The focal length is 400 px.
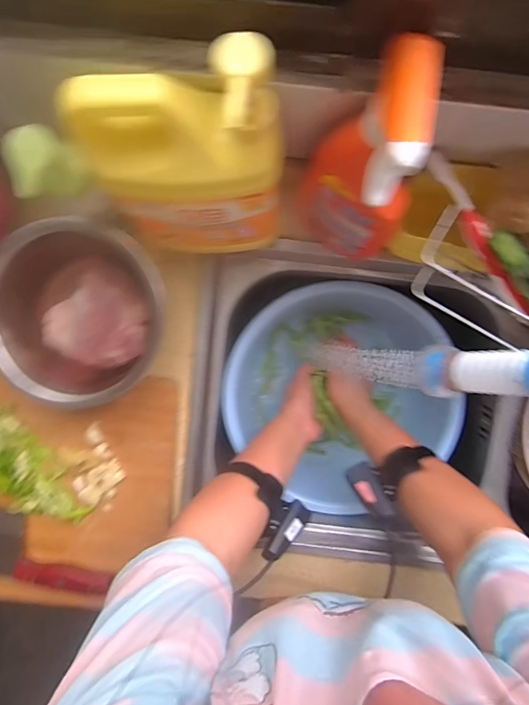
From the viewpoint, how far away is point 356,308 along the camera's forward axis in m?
0.605

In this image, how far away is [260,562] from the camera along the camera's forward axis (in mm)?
447

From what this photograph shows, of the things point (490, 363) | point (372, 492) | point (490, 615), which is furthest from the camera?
point (372, 492)

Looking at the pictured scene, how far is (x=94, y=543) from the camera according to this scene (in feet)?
1.685

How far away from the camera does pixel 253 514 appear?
0.423m

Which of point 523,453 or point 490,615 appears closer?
point 490,615

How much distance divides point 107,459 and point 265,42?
1.482 feet

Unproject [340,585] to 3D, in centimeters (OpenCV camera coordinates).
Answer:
(9.9, 30.6, 52.2)

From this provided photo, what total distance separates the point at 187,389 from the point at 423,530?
319 mm

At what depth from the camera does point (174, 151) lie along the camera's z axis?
274mm

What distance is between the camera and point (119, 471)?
495 millimetres

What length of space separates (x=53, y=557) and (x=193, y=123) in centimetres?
54.1

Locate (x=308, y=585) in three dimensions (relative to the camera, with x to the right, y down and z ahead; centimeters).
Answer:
(5.8, 30.7, 52.4)

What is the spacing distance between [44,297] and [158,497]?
0.278 metres

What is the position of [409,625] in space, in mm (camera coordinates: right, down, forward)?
(108, 202, 294)

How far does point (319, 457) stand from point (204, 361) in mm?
284

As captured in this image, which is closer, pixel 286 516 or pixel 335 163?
pixel 335 163

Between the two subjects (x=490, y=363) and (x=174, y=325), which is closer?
(x=490, y=363)

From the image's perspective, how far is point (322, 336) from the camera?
647 millimetres

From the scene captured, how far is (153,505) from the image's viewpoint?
50.9 centimetres

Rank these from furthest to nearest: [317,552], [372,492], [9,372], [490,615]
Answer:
[317,552] > [372,492] > [9,372] > [490,615]

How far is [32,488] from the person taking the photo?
487 millimetres

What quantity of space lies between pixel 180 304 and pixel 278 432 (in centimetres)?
20.1
